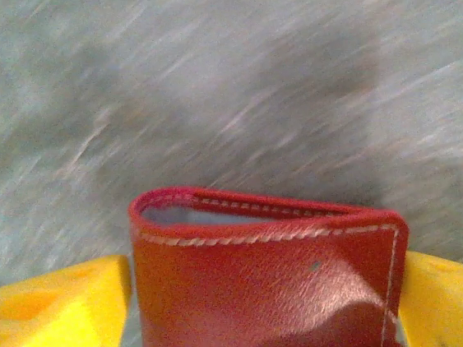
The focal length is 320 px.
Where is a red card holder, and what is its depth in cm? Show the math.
Position in the image: (273, 272)
Opposite edges: (135, 267), (403, 267)
Size in pixels = 403 - 135 = 268 px
True size ≈ 6.6 cm
Depth = focal length × true size / size in pixels = 320 × 6.6 / 268 = 7.9 cm
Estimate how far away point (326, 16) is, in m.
0.081
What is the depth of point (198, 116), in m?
0.093
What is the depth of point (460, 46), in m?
0.077
